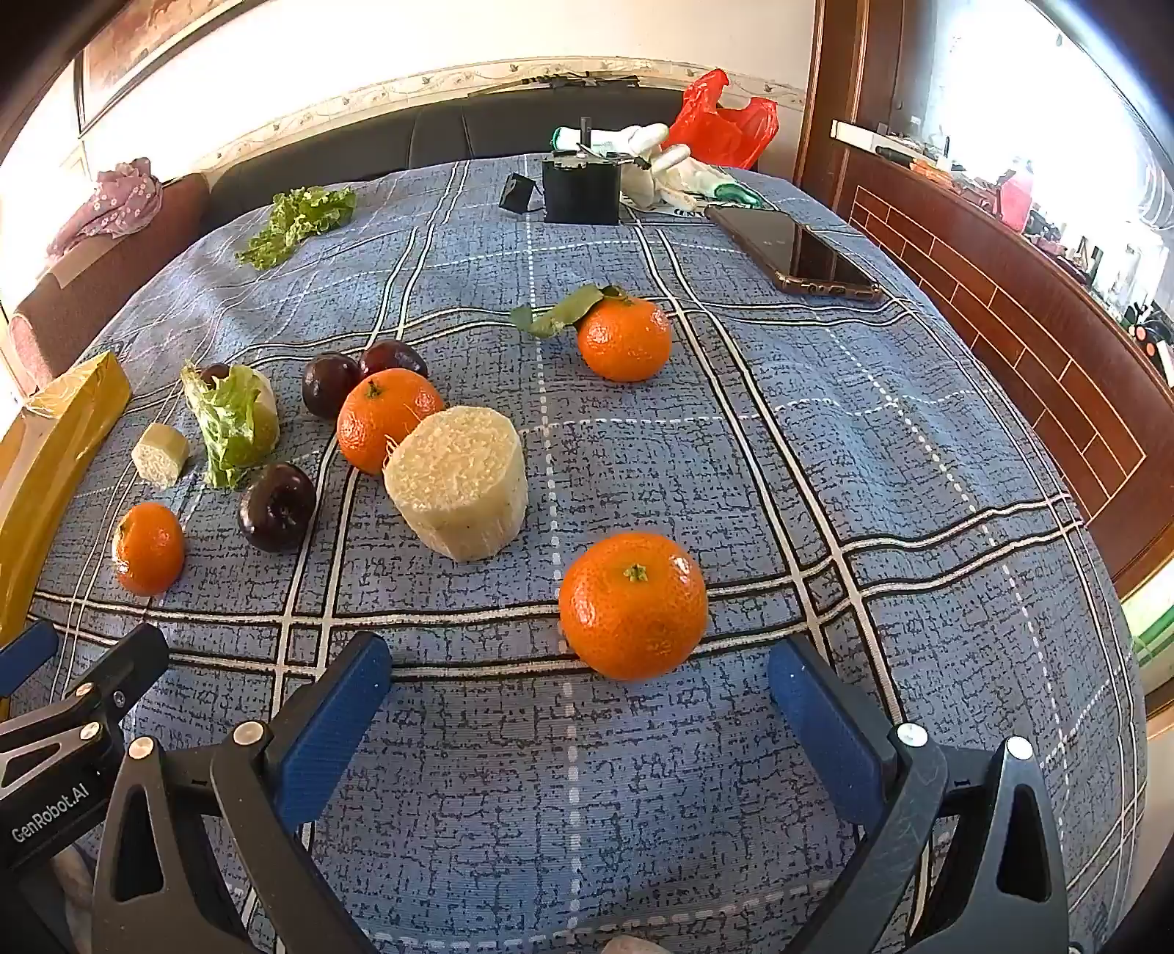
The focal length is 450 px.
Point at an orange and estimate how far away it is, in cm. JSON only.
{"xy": [633, 607], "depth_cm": 9.4}
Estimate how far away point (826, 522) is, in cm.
13.0
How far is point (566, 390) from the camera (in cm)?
17.3
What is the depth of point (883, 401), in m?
0.168
